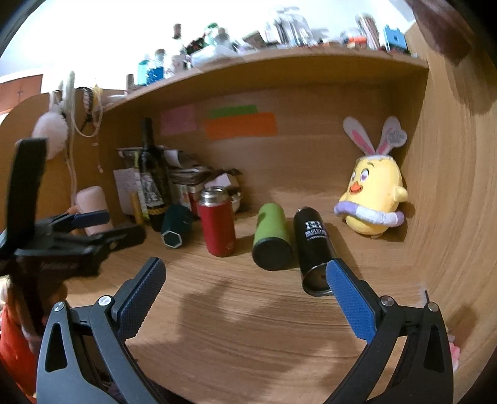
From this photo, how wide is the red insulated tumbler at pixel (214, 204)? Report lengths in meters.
roughly 0.060 m
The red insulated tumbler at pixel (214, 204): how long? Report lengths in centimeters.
roughly 13.3 cm
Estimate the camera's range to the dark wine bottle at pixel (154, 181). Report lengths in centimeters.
roughly 42.7 cm
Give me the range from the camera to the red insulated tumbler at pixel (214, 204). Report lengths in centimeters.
roughly 32.9 cm
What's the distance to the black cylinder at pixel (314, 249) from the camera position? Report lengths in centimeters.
roughly 26.0 cm
